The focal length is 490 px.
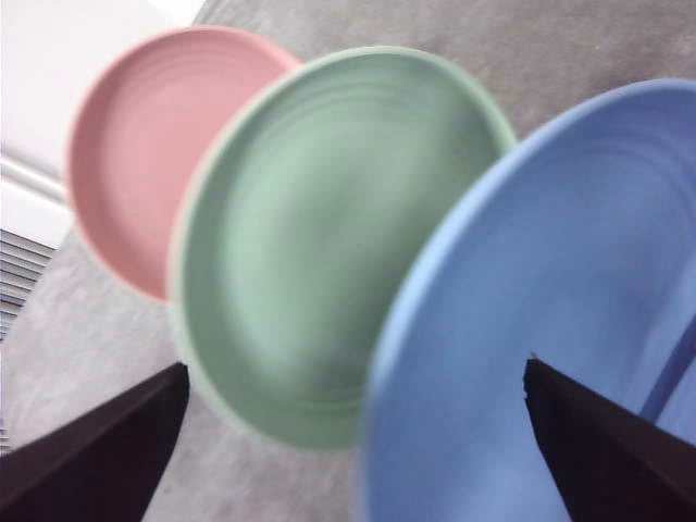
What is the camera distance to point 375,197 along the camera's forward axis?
248 mm

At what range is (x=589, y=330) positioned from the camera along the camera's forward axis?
0.180 metres

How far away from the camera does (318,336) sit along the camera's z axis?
0.246 metres

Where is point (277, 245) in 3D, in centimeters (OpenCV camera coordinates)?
(-3.6, -0.7, 22.5)

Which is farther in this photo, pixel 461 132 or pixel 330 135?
pixel 461 132

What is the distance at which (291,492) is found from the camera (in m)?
0.352

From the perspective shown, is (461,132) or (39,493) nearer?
(39,493)

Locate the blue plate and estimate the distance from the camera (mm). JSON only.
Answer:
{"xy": [554, 317], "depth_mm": 166}

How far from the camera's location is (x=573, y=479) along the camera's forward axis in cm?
10.0

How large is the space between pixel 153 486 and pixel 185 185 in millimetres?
287

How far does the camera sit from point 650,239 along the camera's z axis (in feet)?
0.586

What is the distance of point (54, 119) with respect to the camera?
1.286 metres

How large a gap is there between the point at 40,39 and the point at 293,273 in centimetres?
134.4

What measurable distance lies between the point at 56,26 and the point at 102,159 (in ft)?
3.866

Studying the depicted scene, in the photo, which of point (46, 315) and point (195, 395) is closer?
point (195, 395)

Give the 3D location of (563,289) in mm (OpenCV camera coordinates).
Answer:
(69, 10, 165)

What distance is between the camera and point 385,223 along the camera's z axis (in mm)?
255

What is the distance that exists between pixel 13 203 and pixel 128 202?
119.5cm
